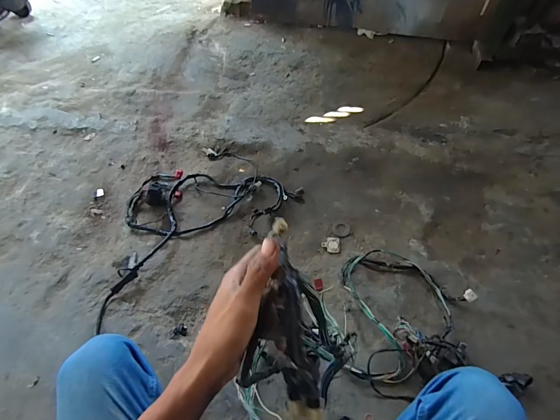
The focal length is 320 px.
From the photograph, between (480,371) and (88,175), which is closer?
(480,371)

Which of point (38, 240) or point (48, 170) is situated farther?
point (48, 170)

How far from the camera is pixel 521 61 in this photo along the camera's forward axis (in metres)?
1.364

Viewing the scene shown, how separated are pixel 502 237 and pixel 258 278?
3.212ft

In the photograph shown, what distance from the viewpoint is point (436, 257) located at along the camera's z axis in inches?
36.74

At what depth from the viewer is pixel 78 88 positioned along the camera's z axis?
147.8cm

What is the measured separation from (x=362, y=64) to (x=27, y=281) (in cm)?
151.7

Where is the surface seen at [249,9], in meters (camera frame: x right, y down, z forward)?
(-0.158, -1.031, 1.663)

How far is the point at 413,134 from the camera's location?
123.6cm

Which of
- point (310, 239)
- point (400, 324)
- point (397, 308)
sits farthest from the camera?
point (310, 239)

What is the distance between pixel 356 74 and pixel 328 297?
3.488 feet

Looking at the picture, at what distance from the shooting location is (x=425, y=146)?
1.207 meters

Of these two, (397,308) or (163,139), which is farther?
(163,139)

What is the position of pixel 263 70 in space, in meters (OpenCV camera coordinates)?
(-0.076, -0.645, 1.503)

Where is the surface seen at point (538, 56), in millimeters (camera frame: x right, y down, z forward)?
(1105, -655, 1386)

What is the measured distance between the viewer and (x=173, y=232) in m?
1.006

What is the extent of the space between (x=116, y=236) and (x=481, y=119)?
1399 mm

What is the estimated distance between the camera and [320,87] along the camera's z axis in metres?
1.426

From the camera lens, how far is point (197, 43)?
1.671 metres

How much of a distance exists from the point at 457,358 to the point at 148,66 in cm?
170.4

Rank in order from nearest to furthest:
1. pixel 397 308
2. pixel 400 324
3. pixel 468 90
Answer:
1. pixel 400 324
2. pixel 397 308
3. pixel 468 90

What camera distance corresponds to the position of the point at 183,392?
0.284 metres

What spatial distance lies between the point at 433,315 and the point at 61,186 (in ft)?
4.101
